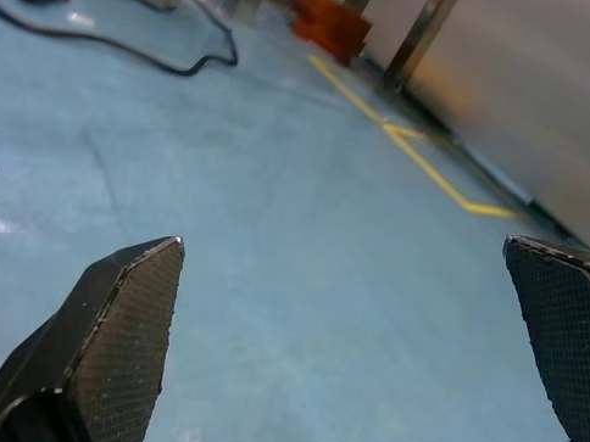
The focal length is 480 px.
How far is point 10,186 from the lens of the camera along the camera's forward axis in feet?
0.846

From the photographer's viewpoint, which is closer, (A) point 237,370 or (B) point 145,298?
(B) point 145,298

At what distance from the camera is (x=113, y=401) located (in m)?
0.069

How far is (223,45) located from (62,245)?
50.3 centimetres

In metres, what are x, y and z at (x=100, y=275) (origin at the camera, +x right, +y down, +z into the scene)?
(-0.031, 0.009, 0.075)

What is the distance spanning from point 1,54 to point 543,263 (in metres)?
0.411

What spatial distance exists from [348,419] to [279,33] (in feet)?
2.665

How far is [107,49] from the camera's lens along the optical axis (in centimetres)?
47.0

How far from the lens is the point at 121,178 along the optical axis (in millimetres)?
312

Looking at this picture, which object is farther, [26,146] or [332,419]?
[26,146]

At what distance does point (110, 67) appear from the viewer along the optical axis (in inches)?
17.24

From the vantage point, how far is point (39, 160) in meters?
0.288

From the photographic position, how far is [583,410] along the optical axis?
0.074 m

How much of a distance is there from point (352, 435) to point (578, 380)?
182mm

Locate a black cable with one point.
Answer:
(140,54)

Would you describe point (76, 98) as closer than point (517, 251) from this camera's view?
No

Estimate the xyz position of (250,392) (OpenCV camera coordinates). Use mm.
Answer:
(-21, 83, 230)

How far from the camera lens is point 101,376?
0.066 meters
